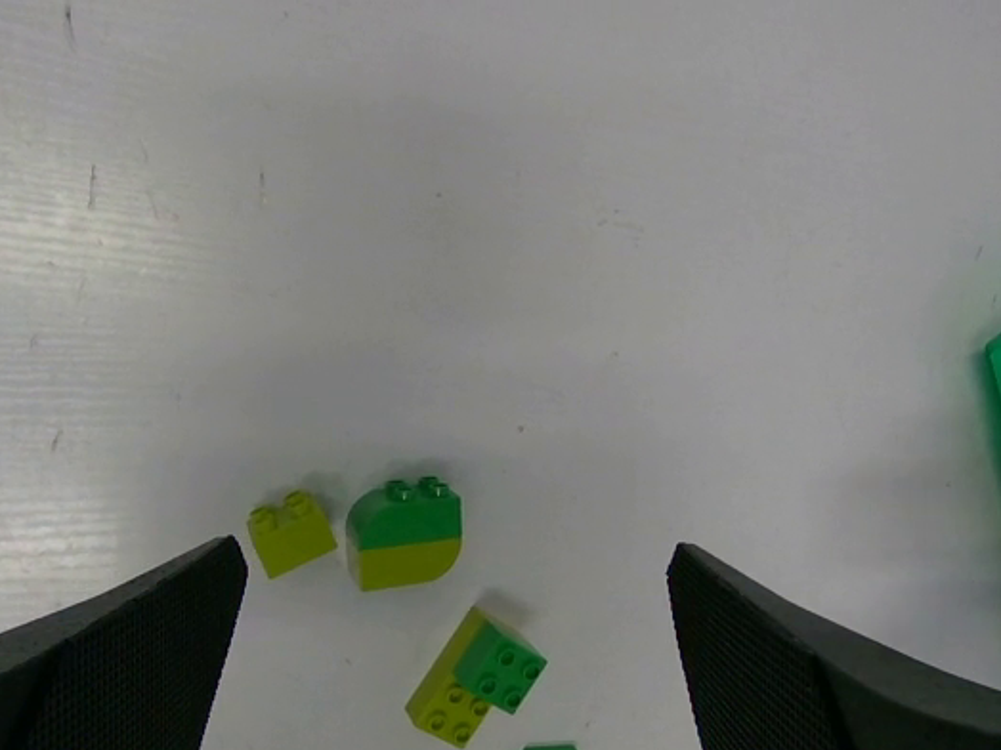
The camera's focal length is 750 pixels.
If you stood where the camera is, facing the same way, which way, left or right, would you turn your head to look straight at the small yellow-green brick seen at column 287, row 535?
left
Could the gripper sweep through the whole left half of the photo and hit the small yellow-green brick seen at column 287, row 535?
yes
